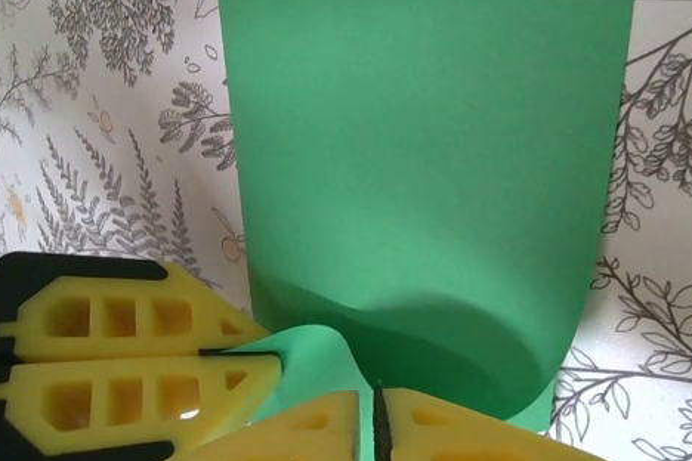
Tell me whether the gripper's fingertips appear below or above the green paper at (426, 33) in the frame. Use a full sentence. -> The gripper's fingertips appear below the green paper at (426, 33) in the frame.
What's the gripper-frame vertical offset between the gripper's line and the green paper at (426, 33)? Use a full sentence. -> For the arm to point straight at the green paper at (426, 33), its up/down shift in the gripper's own frame is 53mm up.
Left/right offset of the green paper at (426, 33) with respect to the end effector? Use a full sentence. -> The sideways correction needed to align the end effector with the green paper at (426, 33) is 11mm right.
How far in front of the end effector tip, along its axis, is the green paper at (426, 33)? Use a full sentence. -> The fingertips would draw level with the green paper at (426, 33) after a forward move of 44mm.
